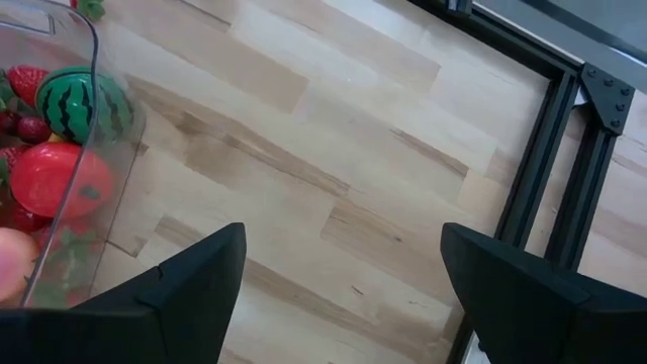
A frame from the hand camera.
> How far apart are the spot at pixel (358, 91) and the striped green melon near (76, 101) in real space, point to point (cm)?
~23.7 cm.
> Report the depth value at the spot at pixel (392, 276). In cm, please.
~29.9 cm.
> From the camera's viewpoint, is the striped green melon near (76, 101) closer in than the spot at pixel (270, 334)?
Yes.
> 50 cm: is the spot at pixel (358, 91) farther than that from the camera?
No.
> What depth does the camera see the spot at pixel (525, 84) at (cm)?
~35.7 cm.
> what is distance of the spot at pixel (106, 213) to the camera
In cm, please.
~27.1 cm.
